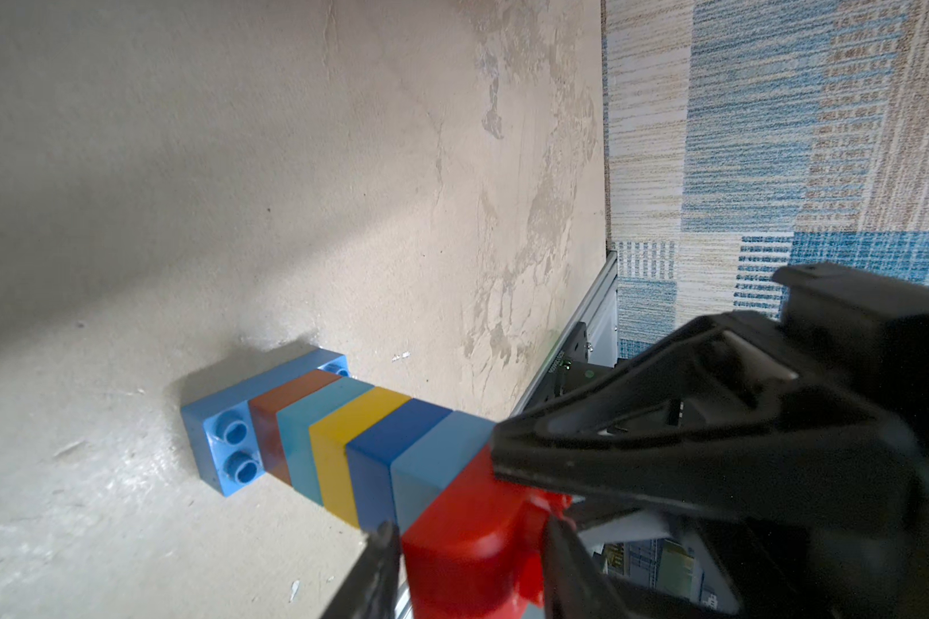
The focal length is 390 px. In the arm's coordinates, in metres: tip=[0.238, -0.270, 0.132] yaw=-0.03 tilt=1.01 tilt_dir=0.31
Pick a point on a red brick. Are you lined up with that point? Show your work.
Red brick: at (466, 560)
Going straight down, the gripper lands at: (374, 491)
Offset right in the picture ≈ -0.010 m, ignoring height (the point only appears right of the landing spot because of the viewpoint)
Offset up in the picture ≈ 0.004 m
Picture right, in the arm's axes = (cos(yaw), sin(yaw)) = (cos(-0.03), sin(-0.03)) = (1.000, -0.030)
Picture up, in the arm's axes = (-sin(yaw), cos(yaw)) = (0.030, 1.000)
Move = offset right × picture right + offset up × picture up = -0.010 × (1.000, -0.030) + 0.004 × (0.030, 1.000) = (-0.010, 0.004) m
Target = tip + move = (0.238, -0.270) + (-0.010, 0.004) = (0.228, -0.266) m
Distance to move = √((-0.010)² + 0.004²) = 0.011 m
Lined up (within 0.02 m)? 0.011 < 0.02, so yes
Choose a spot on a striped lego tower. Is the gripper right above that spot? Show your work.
Striped lego tower: at (325, 442)
Going straight down, the gripper lands at: (374, 491)
Offset right in the picture ≈ 0.002 m
Offset up in the picture ≈ 0.007 m
Picture right, in the arm's axes = (cos(yaw), sin(yaw)) = (cos(-0.03), sin(-0.03)) = (1.000, -0.030)
Picture up, in the arm's axes = (-sin(yaw), cos(yaw)) = (0.030, 1.000)
Move = offset right × picture right + offset up × picture up = 0.002 × (1.000, -0.030) + 0.007 × (0.030, 1.000) = (0.002, 0.007) m
Target = tip + move = (0.238, -0.270) + (0.002, 0.007) = (0.240, -0.263) m
Distance to move = √(0.002² + 0.007²) = 0.007 m
Lined up (within 0.02 m)? 0.007 < 0.02, so yes
